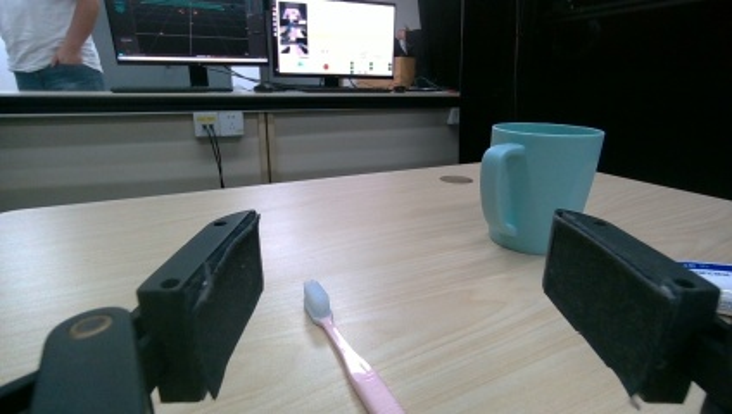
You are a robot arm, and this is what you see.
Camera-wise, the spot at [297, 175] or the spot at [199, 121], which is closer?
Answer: the spot at [199, 121]
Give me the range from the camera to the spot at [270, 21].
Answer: 1.61 metres
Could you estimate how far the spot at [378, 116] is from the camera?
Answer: 1.66 metres
